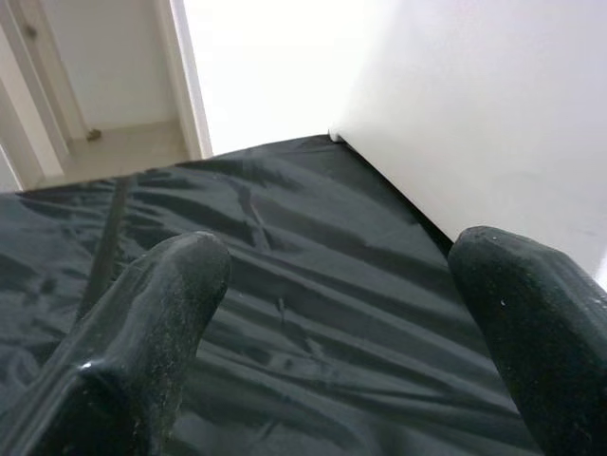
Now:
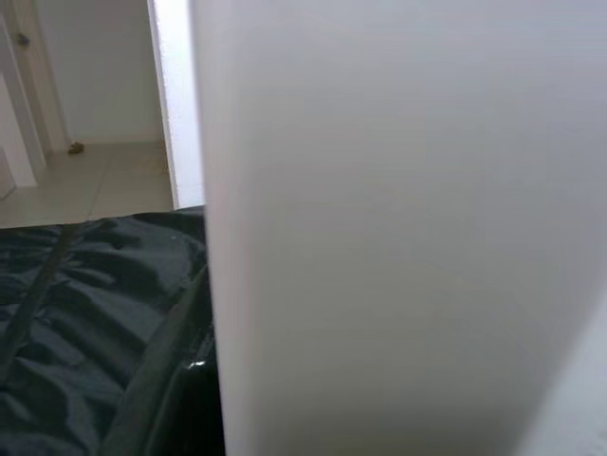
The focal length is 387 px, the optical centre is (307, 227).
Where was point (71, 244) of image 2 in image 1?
[128, 189]
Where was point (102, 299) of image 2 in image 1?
[167, 220]
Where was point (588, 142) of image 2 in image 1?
out of view
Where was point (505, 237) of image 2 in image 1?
out of view
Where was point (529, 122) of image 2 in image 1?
out of view
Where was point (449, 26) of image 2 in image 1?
out of view
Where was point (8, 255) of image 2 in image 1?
[80, 199]
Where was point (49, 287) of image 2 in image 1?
[122, 216]
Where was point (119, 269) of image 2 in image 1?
[174, 201]
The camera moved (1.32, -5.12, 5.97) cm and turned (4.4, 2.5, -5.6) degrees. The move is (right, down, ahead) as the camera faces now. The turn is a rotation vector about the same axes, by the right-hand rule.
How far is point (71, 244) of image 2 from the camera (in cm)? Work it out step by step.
Same point in image 1: (128, 189)
Lens distortion: small
With the camera's turn undone = (128, 189) rotated by (-4.4, -2.5, 5.6) degrees = (112, 200)
Shift in y = 200 - 244 = -44 px
Pixels from centre = 200 - 227 = -27 px
Depth = (focal length * move down - pixels from centre * move ahead) / shift = (387 * (-5.12) - (-27) * 5.97) / (-44) = (-1981.44 - (-161.19)) / (-44) = -1820.25 / (-44) = 41.4 cm
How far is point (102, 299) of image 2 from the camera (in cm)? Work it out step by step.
Same point in image 1: (167, 220)
Lens distortion: small
With the camera's turn undone = (167, 220) rotated by (-4.4, -2.5, 5.6) degrees = (147, 235)
Shift in y = 235 - 299 = -64 px
Pixels from centre = 235 - 227 = 8 px
Depth = (focal length * move down - pixels from centre * move ahead) / shift = (387 * (-5.12) - 8 * 5.97) / (-64) = (-1981.44 - 47.76) / (-64) = -2029.2 / (-64) = 31.7 cm
